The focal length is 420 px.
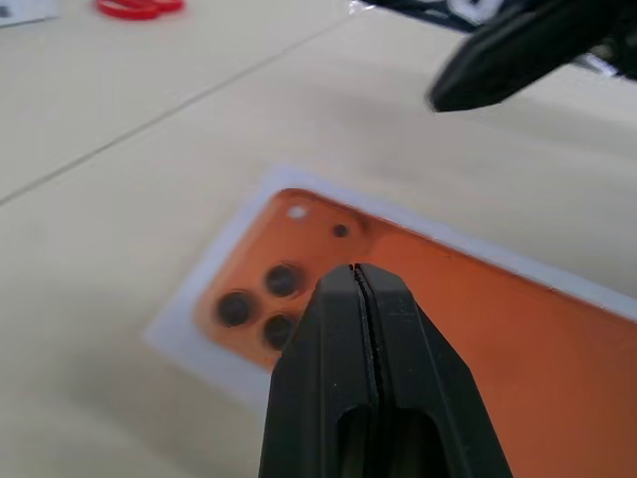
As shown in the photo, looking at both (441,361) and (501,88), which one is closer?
(441,361)

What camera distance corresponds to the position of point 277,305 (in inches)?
7.10

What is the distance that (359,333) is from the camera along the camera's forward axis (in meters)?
0.068

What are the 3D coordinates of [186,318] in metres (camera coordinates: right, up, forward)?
(-0.054, -0.033, 0.173)

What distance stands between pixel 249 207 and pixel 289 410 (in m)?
0.176

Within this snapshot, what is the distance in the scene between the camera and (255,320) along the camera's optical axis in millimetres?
174

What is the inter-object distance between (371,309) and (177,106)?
0.279 metres

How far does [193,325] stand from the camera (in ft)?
0.560

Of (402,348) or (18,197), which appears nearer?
(402,348)

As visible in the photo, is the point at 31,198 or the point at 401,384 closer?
the point at 401,384

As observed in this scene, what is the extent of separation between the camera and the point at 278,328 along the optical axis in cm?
17.2

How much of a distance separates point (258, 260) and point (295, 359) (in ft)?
0.445

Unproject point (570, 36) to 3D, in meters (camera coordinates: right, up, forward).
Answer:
(0.102, 0.082, 0.169)

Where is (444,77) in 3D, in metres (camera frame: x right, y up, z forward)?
(0.057, 0.073, 0.187)

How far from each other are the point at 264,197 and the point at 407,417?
0.187 meters

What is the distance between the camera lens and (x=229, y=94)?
1.068ft

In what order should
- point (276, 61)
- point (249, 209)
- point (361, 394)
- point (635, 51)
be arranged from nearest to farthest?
point (361, 394) < point (635, 51) < point (249, 209) < point (276, 61)

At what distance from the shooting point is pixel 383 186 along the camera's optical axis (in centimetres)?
25.2

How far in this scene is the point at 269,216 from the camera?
22.2 cm

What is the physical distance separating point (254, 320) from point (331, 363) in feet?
0.383

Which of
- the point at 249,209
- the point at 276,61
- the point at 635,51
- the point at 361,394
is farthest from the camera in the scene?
the point at 276,61

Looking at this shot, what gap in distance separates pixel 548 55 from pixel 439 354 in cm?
16.2

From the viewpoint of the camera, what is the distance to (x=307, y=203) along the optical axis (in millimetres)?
229
